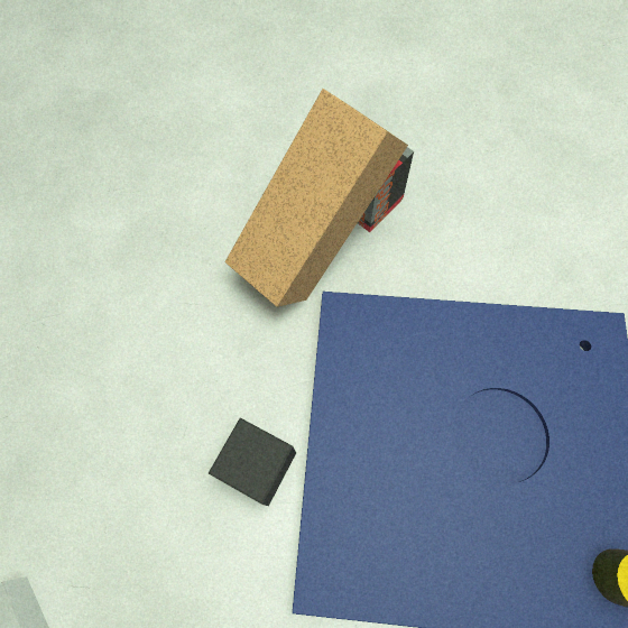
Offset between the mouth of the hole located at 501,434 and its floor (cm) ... 0.5
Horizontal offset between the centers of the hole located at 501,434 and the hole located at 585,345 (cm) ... 7.9
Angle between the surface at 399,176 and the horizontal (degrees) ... 90
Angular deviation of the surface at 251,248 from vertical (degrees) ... 53
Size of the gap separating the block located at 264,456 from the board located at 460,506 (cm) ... 0.7
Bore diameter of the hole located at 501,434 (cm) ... 5.5
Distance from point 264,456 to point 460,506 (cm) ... 11.2
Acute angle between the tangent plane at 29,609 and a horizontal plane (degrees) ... 90
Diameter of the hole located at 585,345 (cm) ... 0.7
